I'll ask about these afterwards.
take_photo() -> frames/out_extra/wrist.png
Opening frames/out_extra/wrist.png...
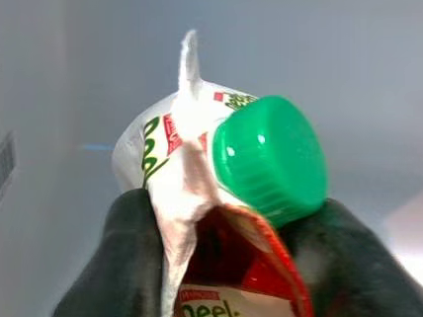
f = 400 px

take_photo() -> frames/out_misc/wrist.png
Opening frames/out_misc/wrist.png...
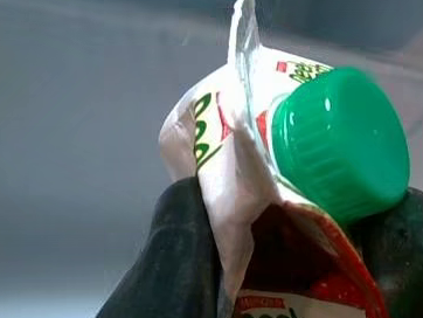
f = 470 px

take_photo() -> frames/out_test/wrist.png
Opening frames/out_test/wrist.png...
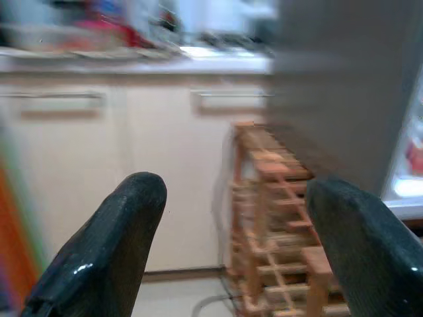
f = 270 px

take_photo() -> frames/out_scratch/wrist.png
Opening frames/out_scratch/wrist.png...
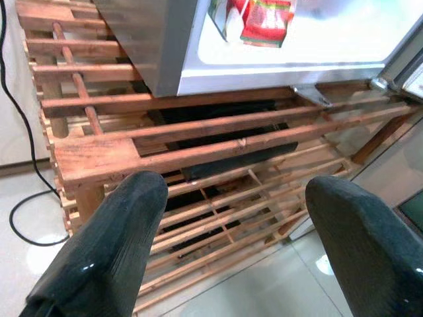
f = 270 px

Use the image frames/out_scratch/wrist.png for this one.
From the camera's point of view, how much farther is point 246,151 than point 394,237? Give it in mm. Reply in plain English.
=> Point 246,151 sits 178mm further back.
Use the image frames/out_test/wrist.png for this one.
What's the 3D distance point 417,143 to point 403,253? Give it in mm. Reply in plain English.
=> That's roughly 328mm.
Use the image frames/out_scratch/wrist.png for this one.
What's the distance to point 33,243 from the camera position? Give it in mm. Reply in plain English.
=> Its depth is about 709mm.
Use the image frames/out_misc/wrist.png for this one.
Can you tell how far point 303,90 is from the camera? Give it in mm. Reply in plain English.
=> 77mm from the camera.
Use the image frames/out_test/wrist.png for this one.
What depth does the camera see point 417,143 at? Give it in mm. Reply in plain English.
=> It's 313mm away.
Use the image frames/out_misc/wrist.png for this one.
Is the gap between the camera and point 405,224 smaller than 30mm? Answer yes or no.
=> no
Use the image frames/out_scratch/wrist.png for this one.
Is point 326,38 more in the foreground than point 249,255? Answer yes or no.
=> yes
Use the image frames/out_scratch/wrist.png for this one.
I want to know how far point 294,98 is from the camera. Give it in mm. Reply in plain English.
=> I'd estimate 347mm.
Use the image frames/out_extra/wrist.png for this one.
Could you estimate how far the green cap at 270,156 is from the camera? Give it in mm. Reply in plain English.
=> About 72mm from the camera.
